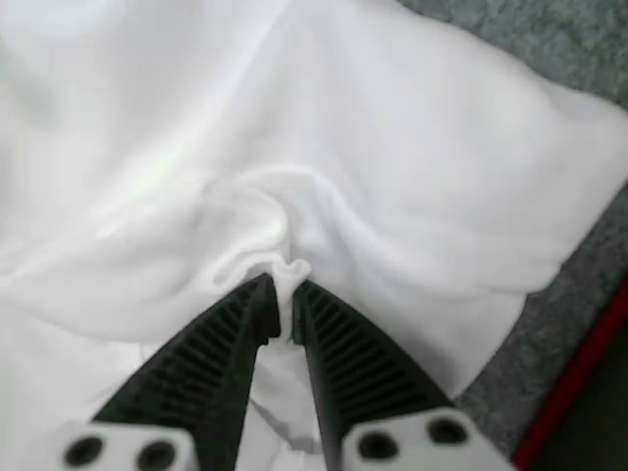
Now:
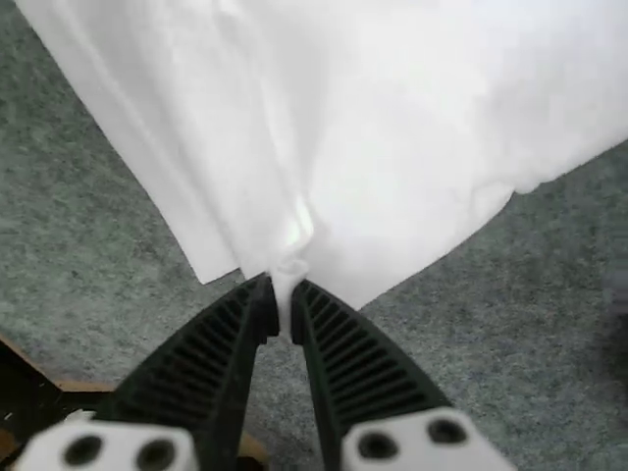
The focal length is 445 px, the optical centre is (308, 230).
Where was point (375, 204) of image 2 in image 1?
out of view
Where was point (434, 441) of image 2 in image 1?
on the gripper
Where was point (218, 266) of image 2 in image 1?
out of view
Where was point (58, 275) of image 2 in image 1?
out of view
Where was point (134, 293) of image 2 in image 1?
out of view
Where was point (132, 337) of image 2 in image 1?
out of view
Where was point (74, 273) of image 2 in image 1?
out of view
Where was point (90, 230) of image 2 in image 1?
out of view
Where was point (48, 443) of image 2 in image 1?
on the gripper
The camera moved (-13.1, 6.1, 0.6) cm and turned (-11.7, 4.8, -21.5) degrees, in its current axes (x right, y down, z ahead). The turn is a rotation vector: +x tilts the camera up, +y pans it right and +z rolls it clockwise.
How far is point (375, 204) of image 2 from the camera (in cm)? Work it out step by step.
Same point in image 1: out of view, so can't triangulate
Depth ≈ 15.0 cm
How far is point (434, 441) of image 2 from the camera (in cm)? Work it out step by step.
Same point in image 1: it moves with the camera, so can't triangulate
Depth ≈ 7.5 cm
